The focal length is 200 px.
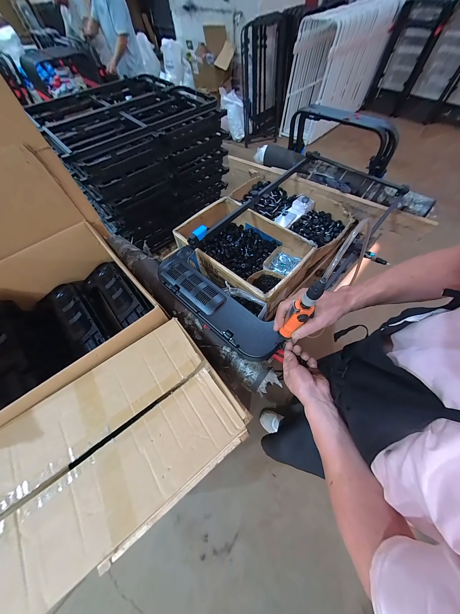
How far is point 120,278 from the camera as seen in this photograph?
84.9 cm

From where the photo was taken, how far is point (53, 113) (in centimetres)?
168.4

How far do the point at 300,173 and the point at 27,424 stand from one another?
4.780 ft

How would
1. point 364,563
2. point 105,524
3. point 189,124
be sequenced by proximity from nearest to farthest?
point 364,563, point 105,524, point 189,124

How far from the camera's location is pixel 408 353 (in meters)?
0.301

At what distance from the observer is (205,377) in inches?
20.23

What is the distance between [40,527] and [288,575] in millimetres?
1145

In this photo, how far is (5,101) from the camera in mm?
515

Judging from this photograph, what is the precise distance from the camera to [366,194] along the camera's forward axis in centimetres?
95.0

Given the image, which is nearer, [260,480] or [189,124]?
[260,480]

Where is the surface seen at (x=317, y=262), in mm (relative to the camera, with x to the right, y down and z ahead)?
(416, -215, 965)

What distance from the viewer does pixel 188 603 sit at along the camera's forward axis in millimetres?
959

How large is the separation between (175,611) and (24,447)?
116.4cm

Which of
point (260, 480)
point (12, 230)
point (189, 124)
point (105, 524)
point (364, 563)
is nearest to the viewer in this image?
point (364, 563)

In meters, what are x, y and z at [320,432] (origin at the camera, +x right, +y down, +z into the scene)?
(0.174, 0.239, 0.396)

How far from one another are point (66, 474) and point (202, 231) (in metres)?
0.752

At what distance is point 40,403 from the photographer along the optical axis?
50.4 cm

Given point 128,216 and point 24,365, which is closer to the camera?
point 24,365

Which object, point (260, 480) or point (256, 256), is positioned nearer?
point (256, 256)

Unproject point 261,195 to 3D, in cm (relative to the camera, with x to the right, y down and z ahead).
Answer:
(13.9, -50.6, 90.8)

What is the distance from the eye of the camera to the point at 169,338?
0.574m

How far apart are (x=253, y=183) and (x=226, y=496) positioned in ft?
5.651

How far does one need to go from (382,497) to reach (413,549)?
89 mm
